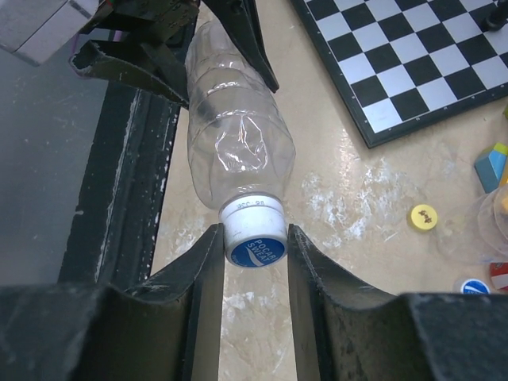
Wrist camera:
1. After mirroring the image left-to-right, would the white cap at (x=252, y=220) sit to the right or left of the yellow cap at (x=422, y=217)?
A. right B. left
A. right
2. Would pushing the white cap at (x=252, y=220) to the right, as seen from the camera, move it toward the yellow cap at (x=422, y=217)?
A. yes B. no
A. yes
3. A rangefinder aimed at the yellow cap at (x=422, y=217) accidentally measured the white cap at (x=252, y=220) instead. Is the resulting reading for the yellow cap at (x=422, y=217) too high or too low?
A. too low B. too high
A. too low
4. A scanner reads this picture one horizontal line at a time, beginning with the top line. Which of the white cap at (x=252, y=220) or the bottle at (x=240, y=147) does it reach first?
A. the white cap B. the bottle
B. the bottle
5. If this scene were split into depth-ordered layers for compositing, would the layer for the yellow cap at (x=422, y=217) sit above the layer for the white cap at (x=252, y=220)?
A. no B. yes
A. no
